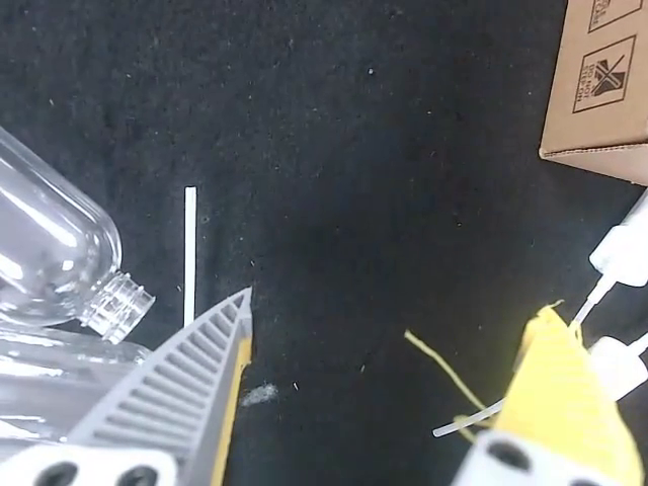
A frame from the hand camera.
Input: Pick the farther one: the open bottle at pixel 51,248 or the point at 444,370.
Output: the point at 444,370
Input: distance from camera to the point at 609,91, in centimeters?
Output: 17.5 cm
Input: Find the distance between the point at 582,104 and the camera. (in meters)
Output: 0.187 m
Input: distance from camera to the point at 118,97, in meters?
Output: 0.174 m
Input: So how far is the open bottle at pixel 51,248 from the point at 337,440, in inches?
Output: 5.3 in
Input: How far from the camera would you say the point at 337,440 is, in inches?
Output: 7.6 in
